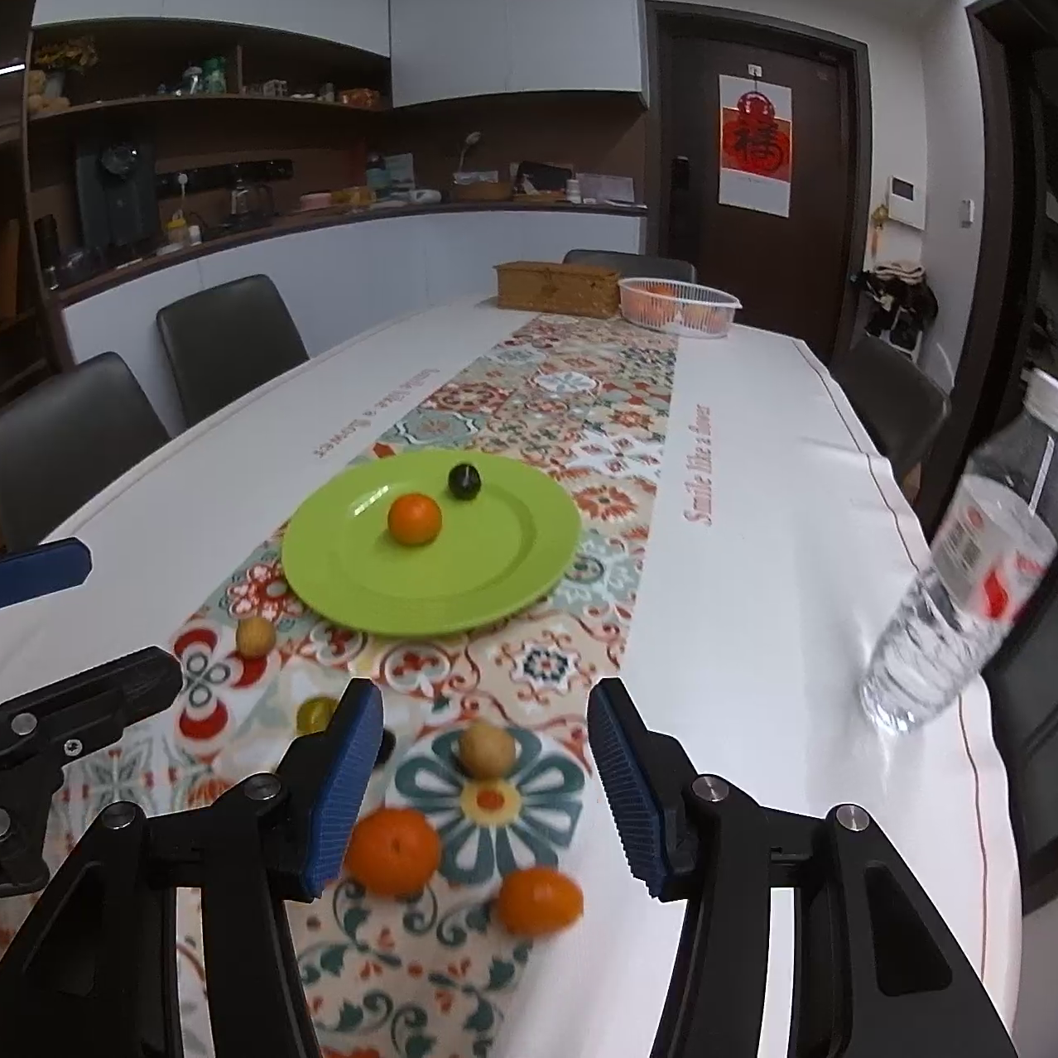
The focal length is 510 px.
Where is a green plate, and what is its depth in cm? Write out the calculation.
Pixel: (502, 547)
Edges: (283, 543), (576, 543)
Size in pixels = 576 - 283 = 293 px
Physical size ≈ 21.2 cm
Depth = focal length · physical size / size in pixels = 510 · 21.2 / 293 = 36.9 cm
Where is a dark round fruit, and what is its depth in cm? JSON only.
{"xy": [466, 480], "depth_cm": 40.6}
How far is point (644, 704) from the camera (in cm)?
26.5
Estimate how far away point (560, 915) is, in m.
0.162
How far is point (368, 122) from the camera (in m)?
1.664
